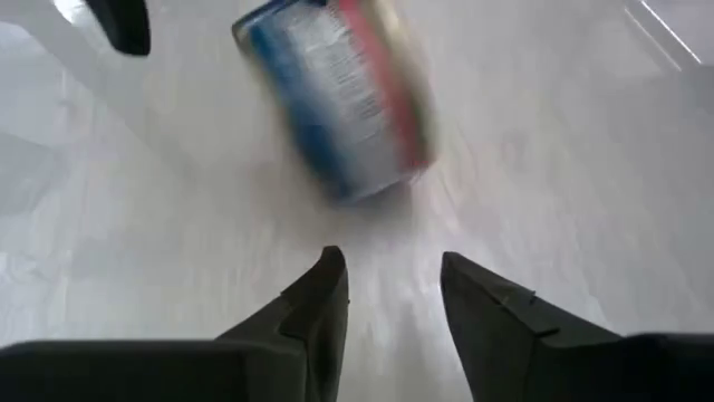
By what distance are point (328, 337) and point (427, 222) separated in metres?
0.099

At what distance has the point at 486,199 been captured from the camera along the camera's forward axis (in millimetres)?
168

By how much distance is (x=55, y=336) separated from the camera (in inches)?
6.16

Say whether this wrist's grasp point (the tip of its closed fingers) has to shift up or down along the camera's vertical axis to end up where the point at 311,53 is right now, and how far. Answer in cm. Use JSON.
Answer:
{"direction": "up", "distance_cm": 6.5}

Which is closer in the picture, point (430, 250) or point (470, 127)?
point (430, 250)

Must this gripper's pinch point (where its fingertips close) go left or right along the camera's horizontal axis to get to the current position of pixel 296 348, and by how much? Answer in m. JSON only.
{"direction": "left", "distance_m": 0.021}

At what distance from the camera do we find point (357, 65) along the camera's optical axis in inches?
4.36

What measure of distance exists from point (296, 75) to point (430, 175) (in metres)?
0.087

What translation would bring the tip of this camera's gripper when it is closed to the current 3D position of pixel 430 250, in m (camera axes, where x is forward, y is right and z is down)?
(0.051, 0.019, 0.002)

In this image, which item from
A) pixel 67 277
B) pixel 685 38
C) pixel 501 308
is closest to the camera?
pixel 501 308

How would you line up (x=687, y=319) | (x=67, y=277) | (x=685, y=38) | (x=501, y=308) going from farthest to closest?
1. (x=685, y=38)
2. (x=67, y=277)
3. (x=687, y=319)
4. (x=501, y=308)

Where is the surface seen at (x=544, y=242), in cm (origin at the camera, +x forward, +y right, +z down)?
(15.6, 7.9, 1.7)

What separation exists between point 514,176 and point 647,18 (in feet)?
0.456

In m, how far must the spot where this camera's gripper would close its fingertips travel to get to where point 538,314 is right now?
0.048

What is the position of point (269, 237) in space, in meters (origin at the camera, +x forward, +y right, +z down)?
(0.169, -0.043, 0.015)

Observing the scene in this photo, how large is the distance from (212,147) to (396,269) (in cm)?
11.8

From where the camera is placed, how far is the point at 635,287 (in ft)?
0.476

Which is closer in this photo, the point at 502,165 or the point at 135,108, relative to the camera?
the point at 502,165

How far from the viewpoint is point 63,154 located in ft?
0.663

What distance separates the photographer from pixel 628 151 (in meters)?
0.173

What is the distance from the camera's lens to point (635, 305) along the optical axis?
14.2 cm

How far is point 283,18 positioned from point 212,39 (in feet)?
0.501

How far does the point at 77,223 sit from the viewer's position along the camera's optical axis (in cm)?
18.1

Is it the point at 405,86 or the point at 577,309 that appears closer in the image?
the point at 405,86

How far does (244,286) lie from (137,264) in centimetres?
5.5

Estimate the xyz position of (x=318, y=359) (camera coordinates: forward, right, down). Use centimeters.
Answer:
(6.7, -0.8, 2.9)

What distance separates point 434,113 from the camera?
0.631 ft
